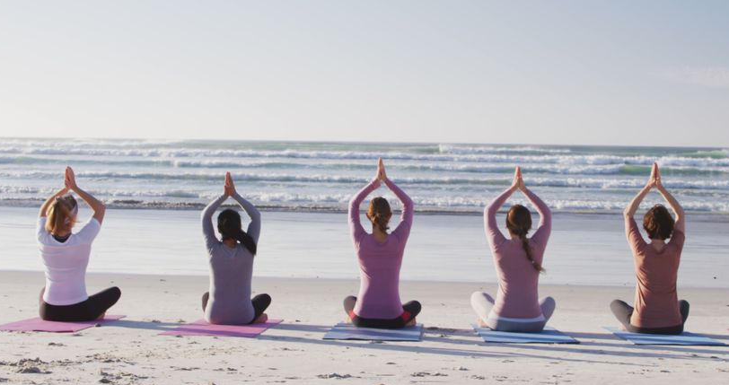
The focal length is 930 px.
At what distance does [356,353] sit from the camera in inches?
242

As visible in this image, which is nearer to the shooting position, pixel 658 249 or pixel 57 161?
pixel 658 249

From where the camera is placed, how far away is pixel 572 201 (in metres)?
24.4

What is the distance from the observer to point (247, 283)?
7.15 metres

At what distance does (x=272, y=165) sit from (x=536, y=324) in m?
29.3

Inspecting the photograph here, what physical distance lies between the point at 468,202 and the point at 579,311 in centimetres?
1553

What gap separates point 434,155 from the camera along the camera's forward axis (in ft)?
131

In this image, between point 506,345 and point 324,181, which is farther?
point 324,181

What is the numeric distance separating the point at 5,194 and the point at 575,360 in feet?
72.2

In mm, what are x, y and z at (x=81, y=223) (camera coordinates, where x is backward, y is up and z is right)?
(-15754, -510, -4739)

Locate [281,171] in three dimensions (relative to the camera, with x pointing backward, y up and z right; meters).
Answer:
(-33.54, 0.75, -2.99)

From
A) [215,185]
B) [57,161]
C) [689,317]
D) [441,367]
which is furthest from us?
[57,161]

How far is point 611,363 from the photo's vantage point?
5.92 metres

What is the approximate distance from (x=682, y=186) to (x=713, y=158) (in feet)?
34.2

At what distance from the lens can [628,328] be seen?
7166mm

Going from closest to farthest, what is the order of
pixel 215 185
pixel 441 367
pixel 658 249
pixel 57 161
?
pixel 441 367 → pixel 658 249 → pixel 215 185 → pixel 57 161

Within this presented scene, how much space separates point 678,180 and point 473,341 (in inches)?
1036

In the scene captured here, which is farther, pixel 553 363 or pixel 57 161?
pixel 57 161

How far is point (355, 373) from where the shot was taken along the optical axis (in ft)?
17.8

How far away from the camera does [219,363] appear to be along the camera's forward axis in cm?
563

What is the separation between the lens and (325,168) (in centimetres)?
3522

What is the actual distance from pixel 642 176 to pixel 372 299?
1076 inches

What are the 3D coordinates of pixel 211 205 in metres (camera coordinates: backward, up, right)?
(-7.13, -0.10, -1.17)
